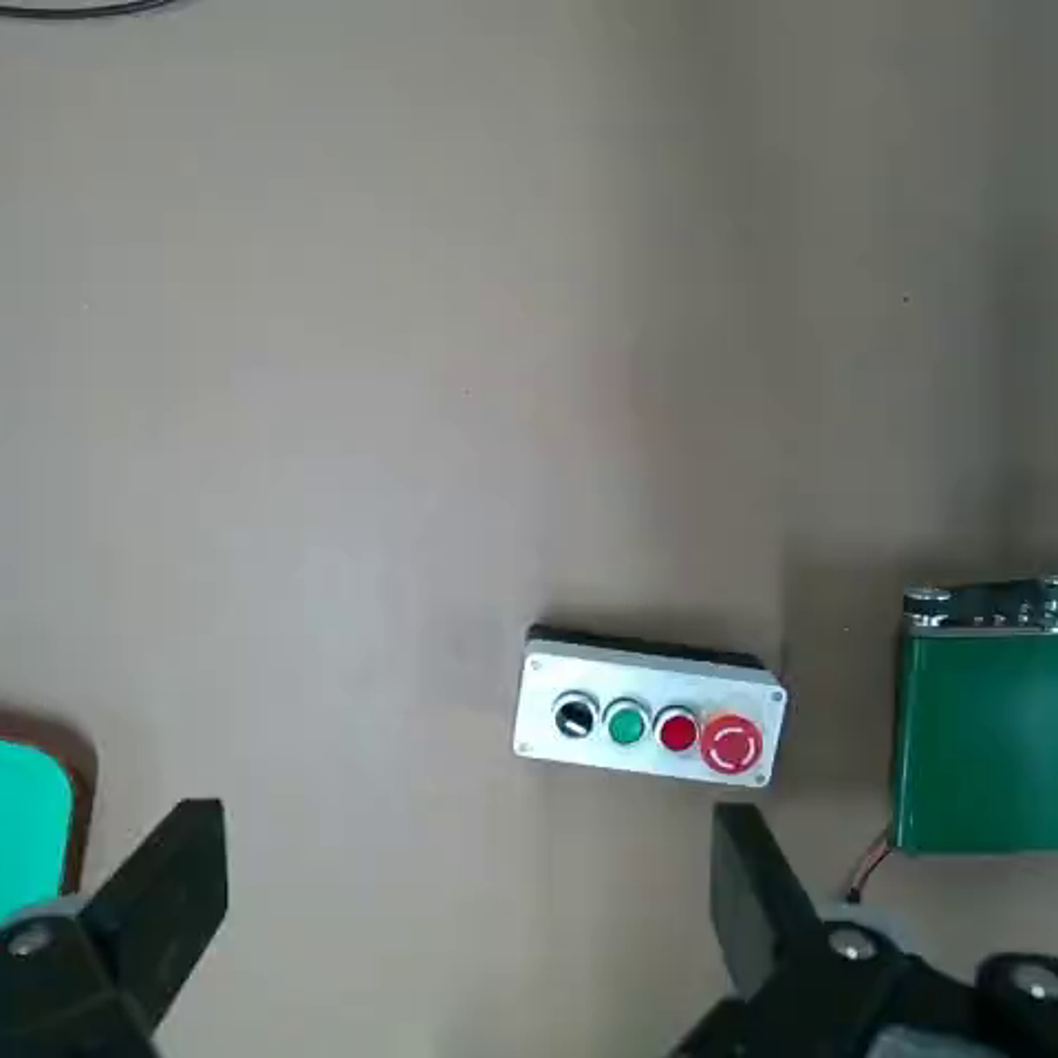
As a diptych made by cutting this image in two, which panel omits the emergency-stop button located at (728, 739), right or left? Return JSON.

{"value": "left"}

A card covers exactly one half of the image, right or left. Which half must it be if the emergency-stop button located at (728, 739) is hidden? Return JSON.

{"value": "right"}

